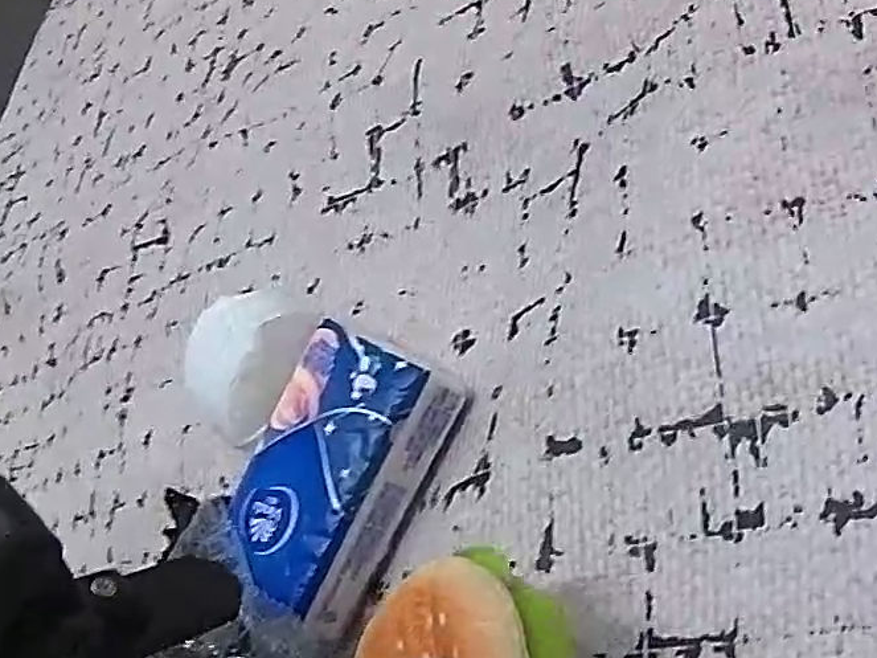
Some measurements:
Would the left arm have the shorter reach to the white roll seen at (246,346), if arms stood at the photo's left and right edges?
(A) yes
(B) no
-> (A) yes
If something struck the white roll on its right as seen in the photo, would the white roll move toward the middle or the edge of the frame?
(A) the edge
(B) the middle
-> (A) the edge
